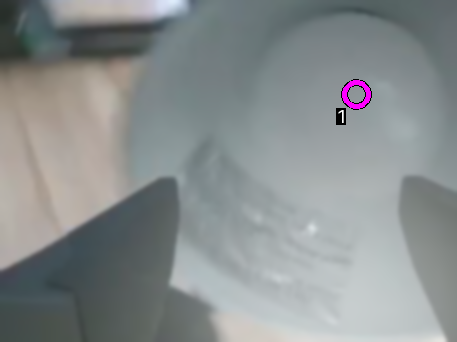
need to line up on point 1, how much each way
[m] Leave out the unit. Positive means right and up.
0.030, 0.004

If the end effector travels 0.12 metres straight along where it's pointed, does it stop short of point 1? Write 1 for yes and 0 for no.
0

